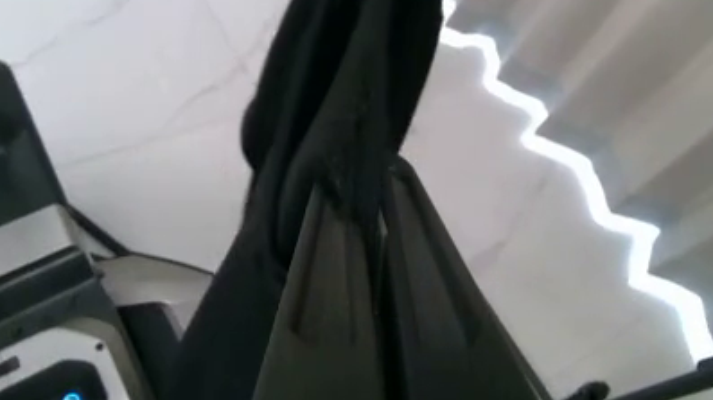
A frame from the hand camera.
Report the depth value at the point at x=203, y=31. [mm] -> 1367 mm
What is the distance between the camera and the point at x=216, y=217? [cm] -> 115.2 cm
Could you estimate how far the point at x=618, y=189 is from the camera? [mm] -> 1437 mm
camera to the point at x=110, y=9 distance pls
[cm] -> 131.1 cm
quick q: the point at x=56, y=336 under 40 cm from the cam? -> nope
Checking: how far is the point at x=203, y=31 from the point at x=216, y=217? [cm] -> 50.3 cm
